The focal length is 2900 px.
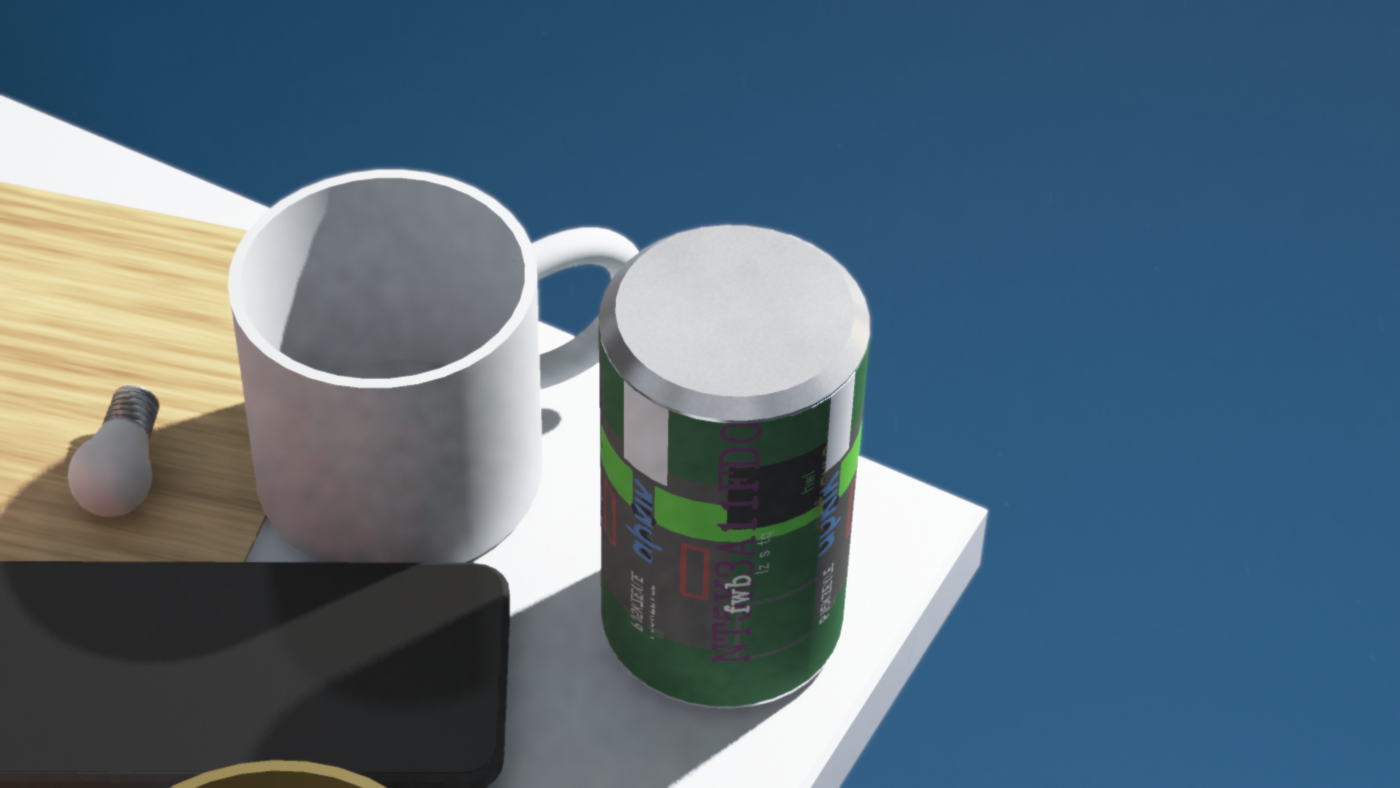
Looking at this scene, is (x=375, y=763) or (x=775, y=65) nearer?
(x=375, y=763)

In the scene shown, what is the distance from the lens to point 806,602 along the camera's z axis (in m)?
0.745

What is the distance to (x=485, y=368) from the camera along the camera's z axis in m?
0.753

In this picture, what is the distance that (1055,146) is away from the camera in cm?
219.9

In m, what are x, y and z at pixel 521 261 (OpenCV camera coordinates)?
(-0.048, -0.036, 0.780)

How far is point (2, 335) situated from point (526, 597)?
18.5cm

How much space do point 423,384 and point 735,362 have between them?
0.096m

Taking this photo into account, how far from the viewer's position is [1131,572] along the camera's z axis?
1919mm

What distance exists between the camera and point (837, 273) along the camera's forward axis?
0.711 metres

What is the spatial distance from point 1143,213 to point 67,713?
4.914 ft

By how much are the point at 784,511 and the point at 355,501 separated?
0.130 meters

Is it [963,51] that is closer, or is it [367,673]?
[367,673]

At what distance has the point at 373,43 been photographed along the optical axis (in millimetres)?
2264

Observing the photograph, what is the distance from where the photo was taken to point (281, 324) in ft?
2.659

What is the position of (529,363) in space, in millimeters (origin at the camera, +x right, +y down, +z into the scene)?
(-46, -8, 776)

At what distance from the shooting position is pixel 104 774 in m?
0.742

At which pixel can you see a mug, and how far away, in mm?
[391,315], 834 mm

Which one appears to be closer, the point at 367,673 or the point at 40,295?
the point at 367,673
